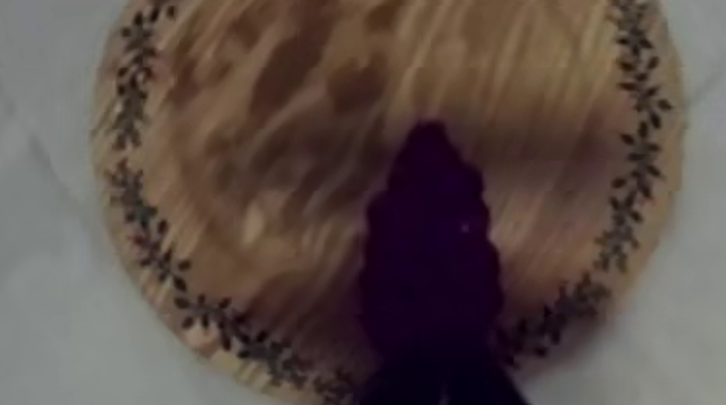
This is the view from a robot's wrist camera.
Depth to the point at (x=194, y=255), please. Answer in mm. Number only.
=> 367
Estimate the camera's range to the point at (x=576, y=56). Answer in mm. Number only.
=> 359
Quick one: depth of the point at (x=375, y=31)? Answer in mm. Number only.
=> 378
